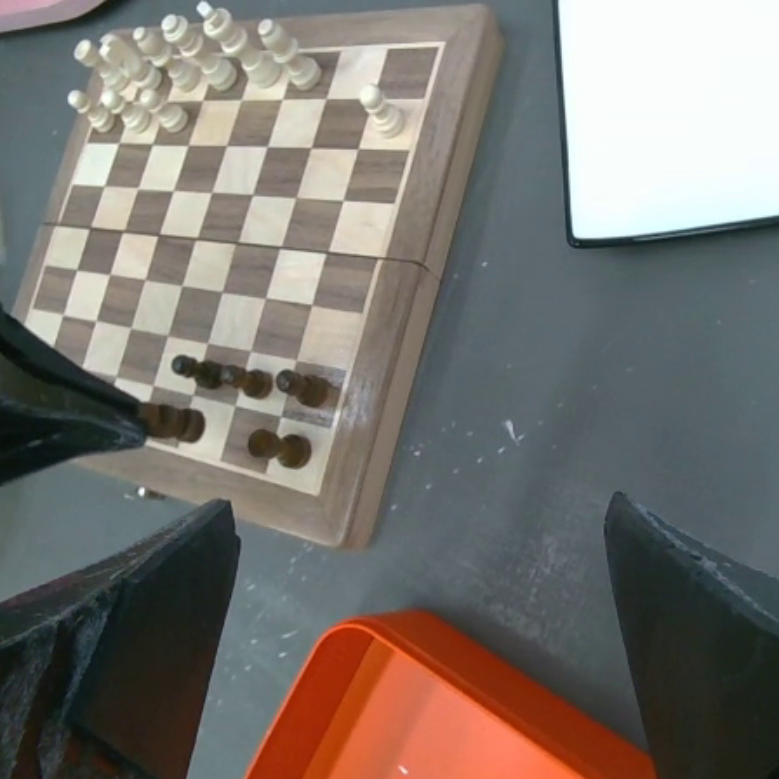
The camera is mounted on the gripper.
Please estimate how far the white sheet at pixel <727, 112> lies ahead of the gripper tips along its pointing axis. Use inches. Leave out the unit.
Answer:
8.5
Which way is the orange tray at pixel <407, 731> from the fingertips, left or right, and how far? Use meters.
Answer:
left: 0.011
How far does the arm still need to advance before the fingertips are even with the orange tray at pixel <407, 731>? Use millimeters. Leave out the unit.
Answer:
12
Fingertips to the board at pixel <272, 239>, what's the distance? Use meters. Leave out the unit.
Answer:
0.266
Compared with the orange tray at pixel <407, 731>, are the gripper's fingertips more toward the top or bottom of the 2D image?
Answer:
top
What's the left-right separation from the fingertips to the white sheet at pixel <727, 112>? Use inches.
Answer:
right: 5.2
